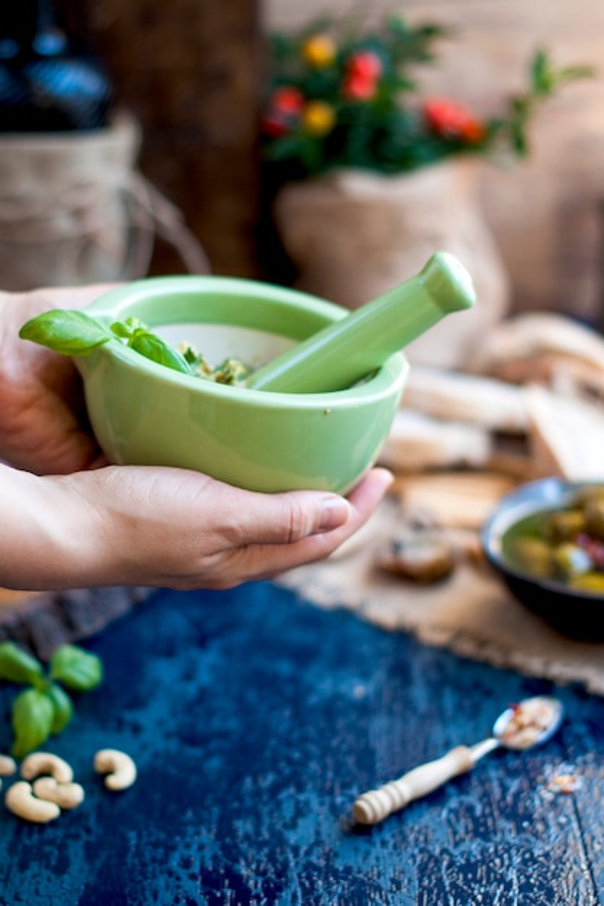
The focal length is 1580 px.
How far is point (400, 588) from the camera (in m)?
0.888
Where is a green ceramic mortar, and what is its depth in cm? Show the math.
Location: (233, 413)
Endpoints: (77, 358), (387, 433)
Span in the image = √((387 − 77)² + (433 − 358)²) = 319 px
Actual span ≈ 13.3 cm
Distance from the camera = focal length × actual span ÷ span in the image = 1580 × 13.3 ÷ 319 = 65.9 cm
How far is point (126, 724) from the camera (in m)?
0.749
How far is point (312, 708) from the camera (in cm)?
76.8
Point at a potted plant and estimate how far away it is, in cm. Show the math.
Location: (386, 161)
Endpoints: (322, 19), (461, 358)
Span in the image = √((461 − 322)² + (358 − 19)²) = 366 px
Actual span ≈ 28.6 cm
Distance from the camera = focal length × actual span ÷ span in the image = 1580 × 28.6 ÷ 366 = 123.5 cm
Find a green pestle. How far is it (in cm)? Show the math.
Location: (371, 333)
Endpoints: (252, 388), (467, 275)
Span in the image = √((467 − 252)² + (388 − 275)²) = 243 px
Actual span ≈ 10.5 cm
Distance from the camera = focal length × actual span ÷ span in the image = 1580 × 10.5 ÷ 243 = 68.3 cm
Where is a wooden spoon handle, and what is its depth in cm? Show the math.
Location: (412, 786)
Endpoints: (354, 816), (471, 753)
Span in the image = √((471 − 354)² + (816 − 753)²) = 133 px
Actual span ≈ 5.9 cm
Distance from the camera = focal length × actual span ÷ span in the image = 1580 × 5.9 ÷ 133 = 70.1 cm
